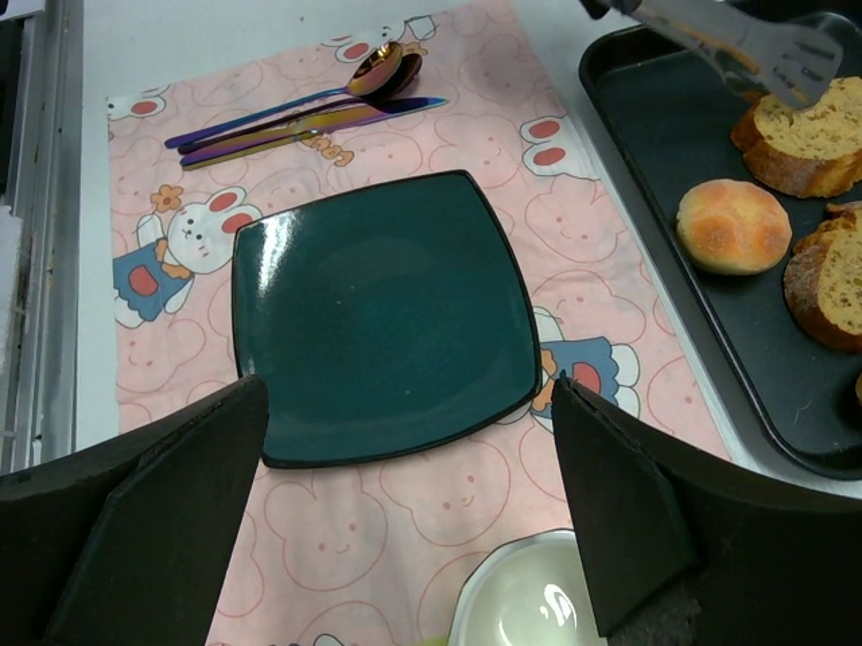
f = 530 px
Q1. Distance from the end of the fingers to the teal plate @ (384, 323), please.
[A] 19cm
[B] 9cm
A1. A

Q2. how much do we shift the wrist sideways to center the fingers on the bread @ (732, 222)
[A] 19cm right
[B] 19cm left
A2. A

Q3. How far does the hand need to go straight ahead to be even with the bread @ (732, 222)?
[A] 17cm
[B] 10cm
[C] 6cm
A3. A

